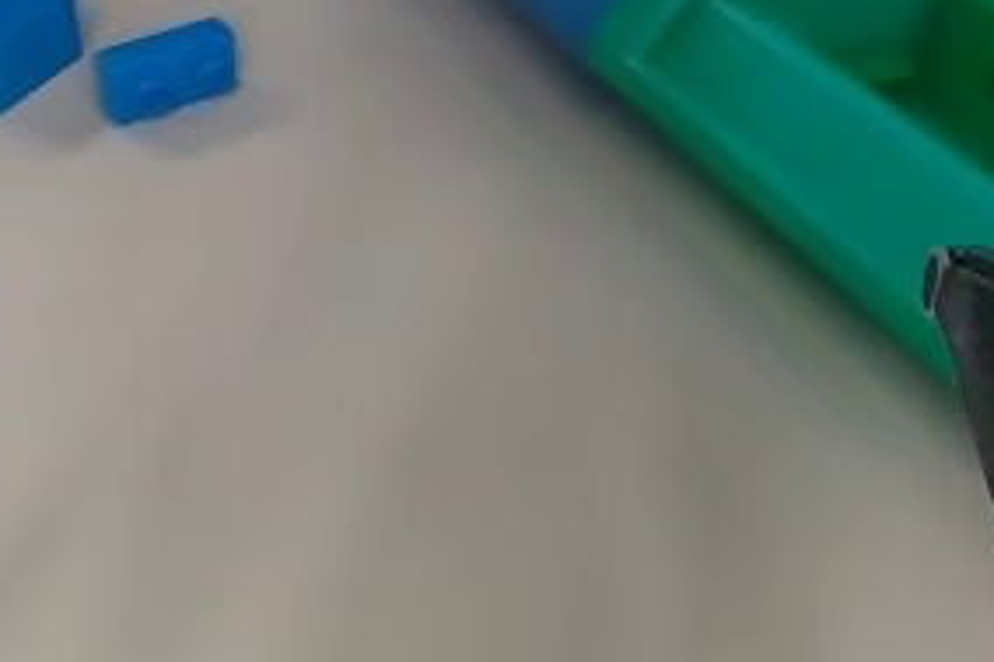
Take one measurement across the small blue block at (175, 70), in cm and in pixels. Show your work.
Real size ≈ 3.1 cm
Edge pixels: (101, 92), (235, 53)
Size in the image = √((235 − 101)² + (92 − 53)²) = 140 px
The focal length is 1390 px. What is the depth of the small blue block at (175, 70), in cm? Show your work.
Distance = focal length × real size / size in the image = 1390 × 3.1 / 140 = 30.8 cm
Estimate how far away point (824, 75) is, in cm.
24.4
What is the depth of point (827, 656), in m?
0.197
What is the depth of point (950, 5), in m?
0.300
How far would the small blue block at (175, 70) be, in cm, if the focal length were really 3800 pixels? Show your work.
Distance = focal length × real size / size in the image = 3800 × 3.1 / 140 = 84.1 cm
